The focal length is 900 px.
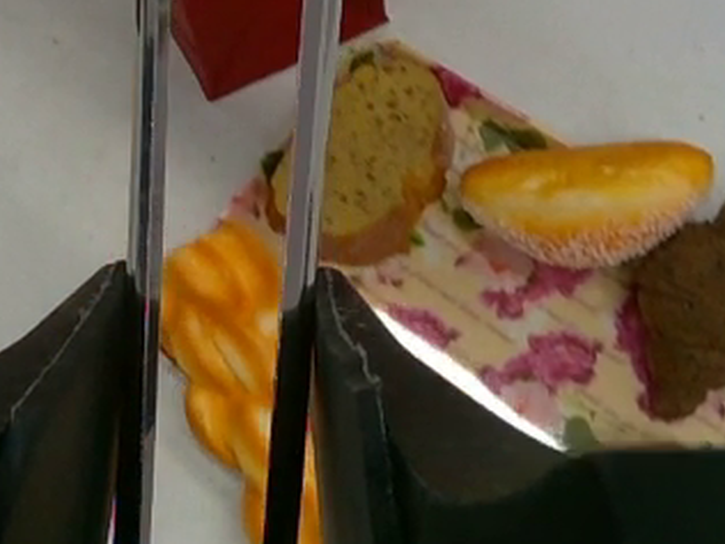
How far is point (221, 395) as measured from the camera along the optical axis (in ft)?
1.397

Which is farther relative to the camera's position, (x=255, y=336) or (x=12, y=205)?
(x=12, y=205)

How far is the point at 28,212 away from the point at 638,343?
1.075ft

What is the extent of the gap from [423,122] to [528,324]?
11.5 centimetres

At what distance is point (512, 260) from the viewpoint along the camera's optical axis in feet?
1.556

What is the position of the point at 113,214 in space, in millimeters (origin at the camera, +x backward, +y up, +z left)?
(-482, 31, 137)

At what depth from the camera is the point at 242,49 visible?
0.466 m

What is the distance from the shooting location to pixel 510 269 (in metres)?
0.474

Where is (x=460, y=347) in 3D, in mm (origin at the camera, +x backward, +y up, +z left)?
(-464, -37, -48)

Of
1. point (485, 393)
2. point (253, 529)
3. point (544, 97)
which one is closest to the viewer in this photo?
point (253, 529)

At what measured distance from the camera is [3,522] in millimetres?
65

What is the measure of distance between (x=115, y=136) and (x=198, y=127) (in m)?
0.047

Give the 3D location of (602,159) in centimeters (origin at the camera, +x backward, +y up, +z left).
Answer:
(-42.9, 5.3, -11.0)

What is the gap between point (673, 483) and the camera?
3.6 centimetres

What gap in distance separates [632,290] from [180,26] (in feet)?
0.873

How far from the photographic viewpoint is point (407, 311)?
0.468 meters

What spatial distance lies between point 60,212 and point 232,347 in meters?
0.138

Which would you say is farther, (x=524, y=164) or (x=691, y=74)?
(x=691, y=74)

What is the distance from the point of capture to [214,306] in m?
0.433

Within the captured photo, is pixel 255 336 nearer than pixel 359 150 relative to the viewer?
Yes

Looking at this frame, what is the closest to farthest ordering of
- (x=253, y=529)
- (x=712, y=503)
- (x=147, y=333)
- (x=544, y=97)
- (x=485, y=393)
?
(x=712, y=503) → (x=147, y=333) → (x=253, y=529) → (x=485, y=393) → (x=544, y=97)

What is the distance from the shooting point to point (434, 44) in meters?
0.505

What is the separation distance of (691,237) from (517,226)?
3.07 inches
